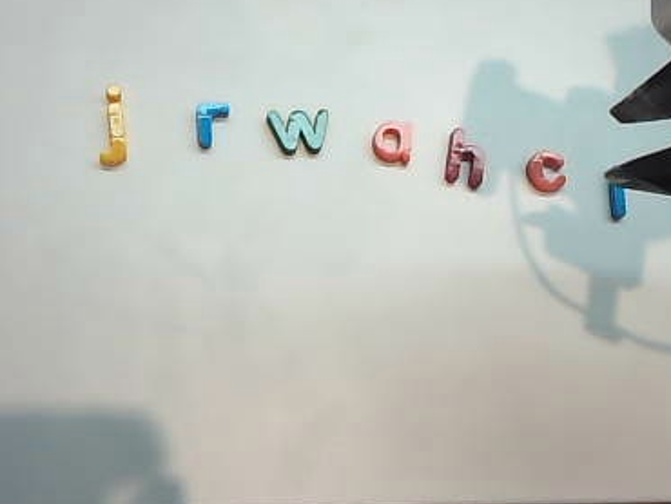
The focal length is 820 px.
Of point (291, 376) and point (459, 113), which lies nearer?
point (291, 376)

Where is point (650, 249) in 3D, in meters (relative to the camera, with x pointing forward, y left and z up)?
(0.462, -0.182, 0.001)

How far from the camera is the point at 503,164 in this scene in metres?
0.464

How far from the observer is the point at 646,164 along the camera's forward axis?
1.138 feet

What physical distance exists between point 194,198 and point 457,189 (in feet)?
0.465

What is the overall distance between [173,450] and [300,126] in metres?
0.177

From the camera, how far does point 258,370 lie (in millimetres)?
409

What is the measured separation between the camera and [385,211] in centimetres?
44.3

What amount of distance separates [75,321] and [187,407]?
0.066 m

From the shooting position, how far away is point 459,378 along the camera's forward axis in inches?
16.65

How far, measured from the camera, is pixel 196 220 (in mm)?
426

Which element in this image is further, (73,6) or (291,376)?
(73,6)

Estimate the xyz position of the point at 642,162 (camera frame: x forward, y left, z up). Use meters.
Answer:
(0.348, -0.134, 0.039)

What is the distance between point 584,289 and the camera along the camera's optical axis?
44.8 cm

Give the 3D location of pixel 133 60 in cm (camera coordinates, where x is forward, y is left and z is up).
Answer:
(44.6, 10.6, 10.1)

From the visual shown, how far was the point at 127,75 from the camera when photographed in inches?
17.46

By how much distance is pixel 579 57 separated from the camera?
19.43 inches

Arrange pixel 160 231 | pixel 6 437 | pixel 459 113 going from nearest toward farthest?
pixel 6 437
pixel 160 231
pixel 459 113

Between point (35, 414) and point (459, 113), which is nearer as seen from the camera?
point (35, 414)

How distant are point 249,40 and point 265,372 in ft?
0.603

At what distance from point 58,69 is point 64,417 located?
0.579 feet

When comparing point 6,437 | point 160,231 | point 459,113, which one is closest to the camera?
point 6,437
